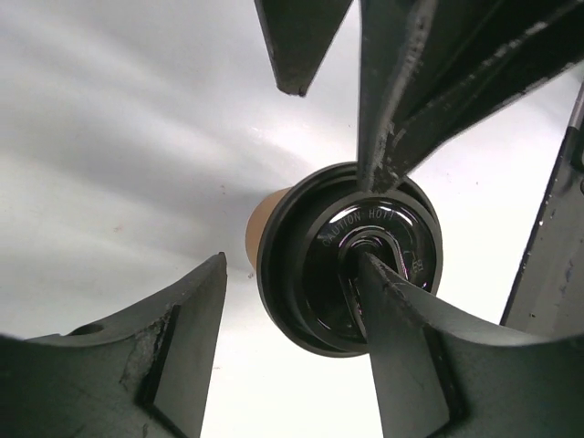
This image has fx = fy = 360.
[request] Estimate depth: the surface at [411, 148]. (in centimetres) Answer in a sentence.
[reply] The surface at [411, 148] is at a depth of 11.0 centimetres.
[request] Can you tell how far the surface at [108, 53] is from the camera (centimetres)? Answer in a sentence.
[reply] The surface at [108, 53] lies at roughly 20.0 centimetres from the camera.
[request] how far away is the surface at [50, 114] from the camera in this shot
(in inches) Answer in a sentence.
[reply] Relative to the camera, the surface at [50, 114] sits at a depth of 7.6 inches.
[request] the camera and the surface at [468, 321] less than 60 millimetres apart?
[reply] No
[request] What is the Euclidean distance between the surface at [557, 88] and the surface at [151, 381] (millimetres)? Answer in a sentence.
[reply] Going straight from the surface at [557, 88] to the surface at [151, 381] covers 410 millimetres.
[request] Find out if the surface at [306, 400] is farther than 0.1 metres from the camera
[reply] Yes
